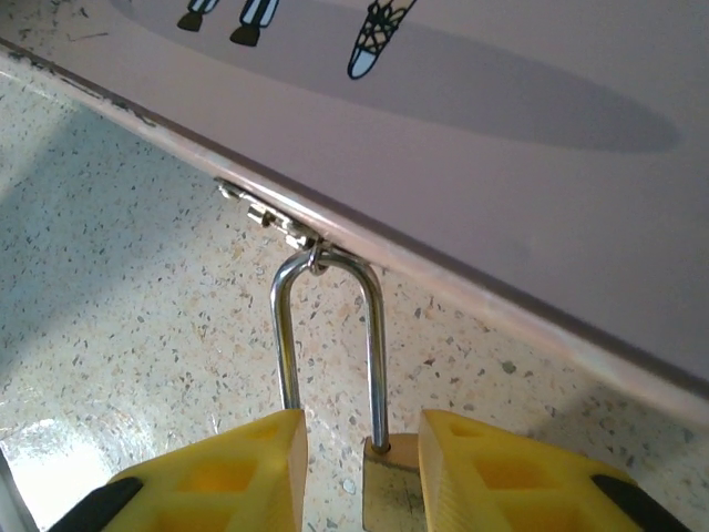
**Question:** If this picture were rotated 180 degrees, would the small latch seen at x=266, y=211 end up to the right or left of the padlock seen at x=382, y=466?
**Answer:** right

**Question:** Imagine showing someone this image flipped left-to-right; which object would they see farther left, the small latch seen at x=266, y=211 or the padlock seen at x=382, y=466?
**Answer:** the padlock

**Question:** Moving straight from the camera at a steady speed, which of the small latch seen at x=266, y=211 or the padlock seen at x=382, y=466 would be reached sooner?
**Answer:** the small latch

**Question:** With y measured downward from the top of the image, whose center has the higher y number, the padlock seen at x=382, y=466 or the small latch seen at x=266, y=211?
**Answer:** the padlock

**Question:** Moving straight at a fixed speed, which of the padlock seen at x=382, y=466 or the small latch seen at x=266, y=211 would take the camera more seconds to touch?
**Answer:** the padlock

